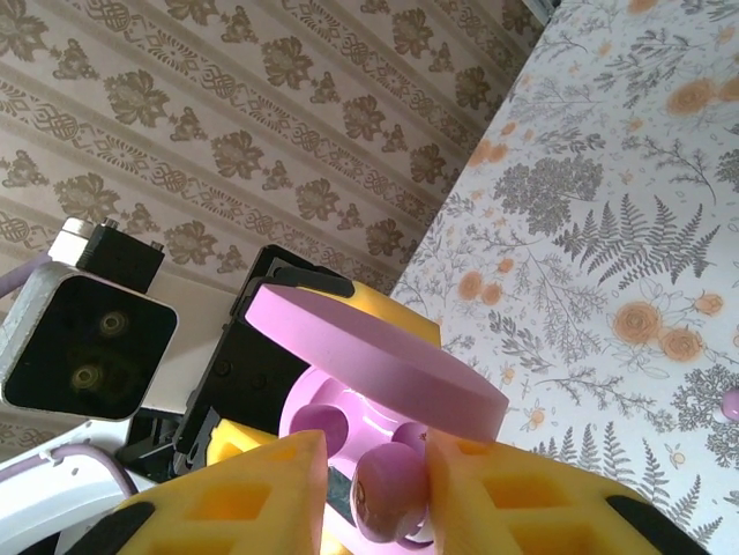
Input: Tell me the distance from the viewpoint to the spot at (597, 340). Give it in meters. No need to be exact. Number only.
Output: 0.43
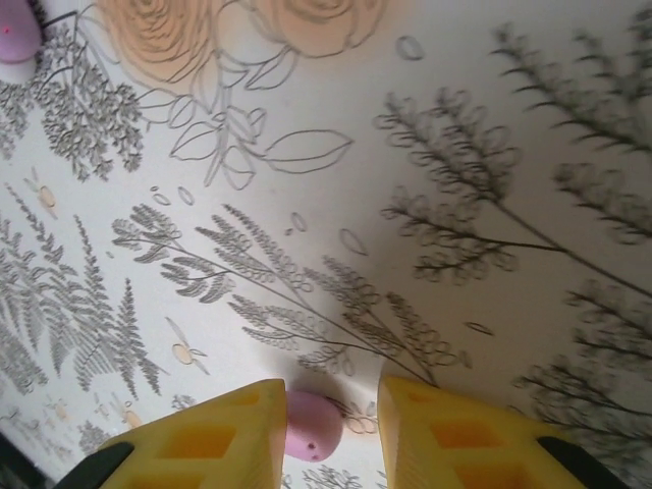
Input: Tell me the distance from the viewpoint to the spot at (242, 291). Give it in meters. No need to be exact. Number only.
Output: 0.10
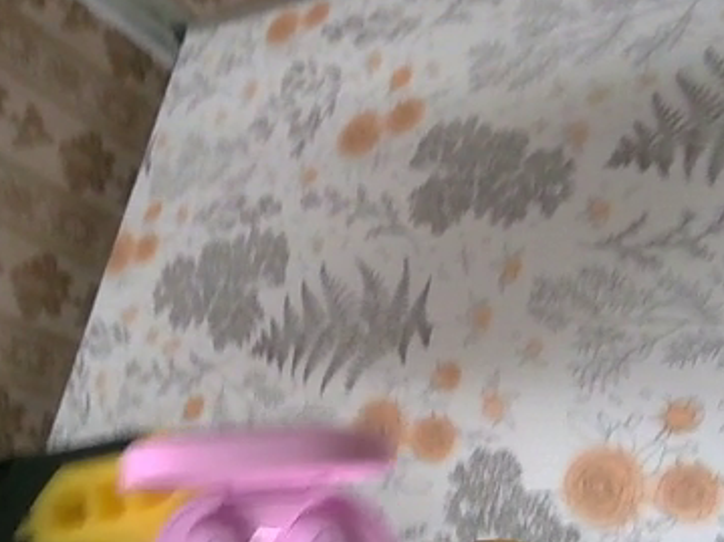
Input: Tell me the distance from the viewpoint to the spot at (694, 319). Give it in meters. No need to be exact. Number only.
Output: 0.43
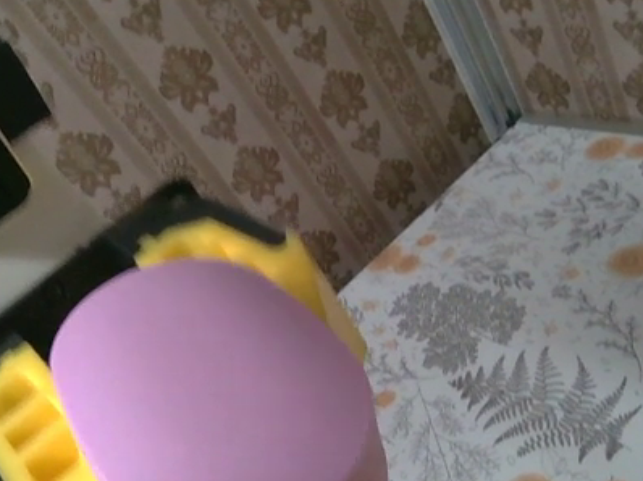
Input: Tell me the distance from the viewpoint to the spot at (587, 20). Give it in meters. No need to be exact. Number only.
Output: 0.70
